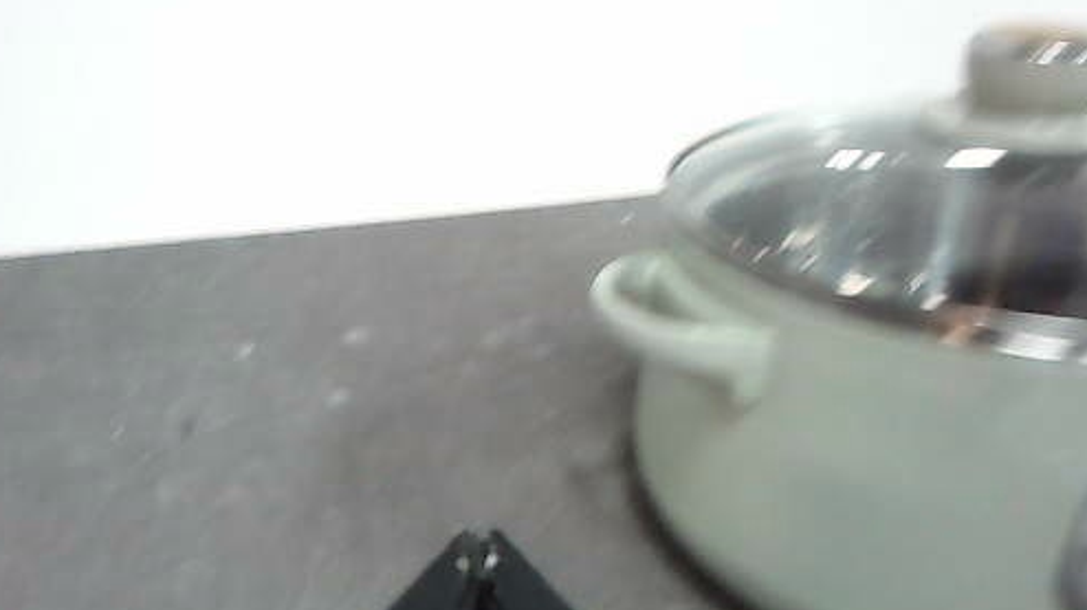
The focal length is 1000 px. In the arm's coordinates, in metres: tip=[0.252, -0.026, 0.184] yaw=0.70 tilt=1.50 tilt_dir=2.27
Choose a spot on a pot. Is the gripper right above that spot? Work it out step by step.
Pot: at (881, 496)
Spot straight below the gripper: below the image
Offset right in the image ≈ 0.118 m
Offset up in the image ≈ 0.146 m
Image right, in the arm's axes = (cos(yaw), sin(yaw)) = (cos(0.70), sin(0.70)) = (0.765, 0.644)
Image up, in the arm's axes = (-sin(yaw), cos(yaw)) = (-0.644, 0.765)
Move = offset right × image right + offset up × image up = 0.118 × (0.765, 0.644) + 0.146 × (-0.644, 0.765) = (-0.004, 0.188) m
New position = tip + move = (0.252, -0.026) + (-0.004, 0.188) = (0.248, 0.162) m
Length of the move = √((-0.004)² + 0.188²) = 0.188 m
Lined up (within 0.02 m)? 0.188 ≥ 0.02, so no
